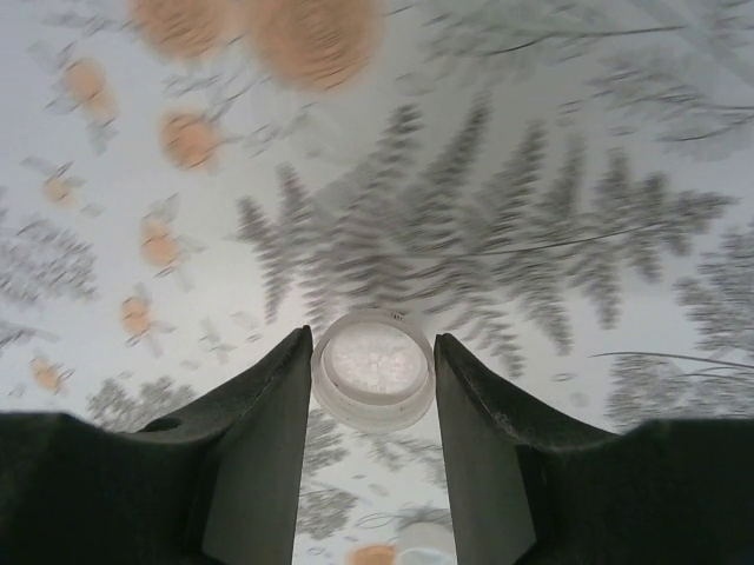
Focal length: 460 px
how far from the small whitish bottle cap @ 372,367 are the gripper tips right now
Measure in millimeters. 17 mm away.
